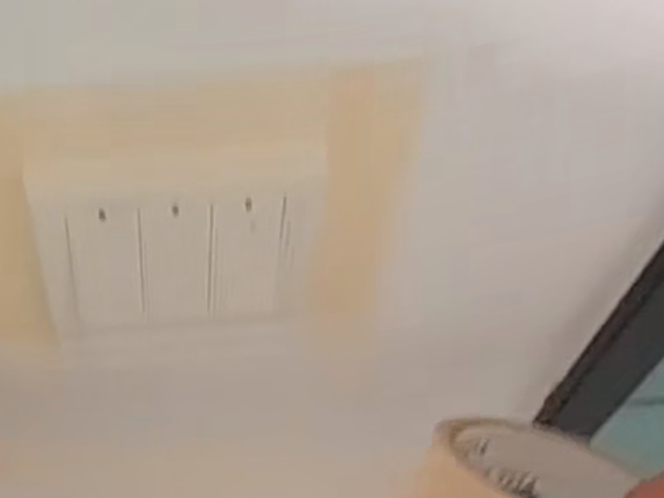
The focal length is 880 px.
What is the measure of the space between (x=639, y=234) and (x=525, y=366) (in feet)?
0.290

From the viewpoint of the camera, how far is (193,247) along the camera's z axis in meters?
0.269

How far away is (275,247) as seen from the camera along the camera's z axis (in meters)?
0.275

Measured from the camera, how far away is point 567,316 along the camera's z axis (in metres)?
0.373

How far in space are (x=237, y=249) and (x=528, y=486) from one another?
173 millimetres

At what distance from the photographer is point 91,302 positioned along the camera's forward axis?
0.274 metres

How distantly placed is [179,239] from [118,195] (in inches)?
0.97

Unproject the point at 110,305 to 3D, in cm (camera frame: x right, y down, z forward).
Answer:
(-7.2, 1.8, 27.7)

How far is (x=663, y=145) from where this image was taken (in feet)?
0.977

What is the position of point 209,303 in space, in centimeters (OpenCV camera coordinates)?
(-4.1, 1.8, 28.7)

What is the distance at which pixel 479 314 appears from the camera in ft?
1.211

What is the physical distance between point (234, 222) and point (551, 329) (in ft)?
0.554

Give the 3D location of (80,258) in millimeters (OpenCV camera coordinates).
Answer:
(-77, 3, 260)

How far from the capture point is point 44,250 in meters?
0.254

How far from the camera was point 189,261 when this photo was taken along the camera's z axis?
27.3 centimetres

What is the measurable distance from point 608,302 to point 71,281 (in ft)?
0.685

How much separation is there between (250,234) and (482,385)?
0.599ft

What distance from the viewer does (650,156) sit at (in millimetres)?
302
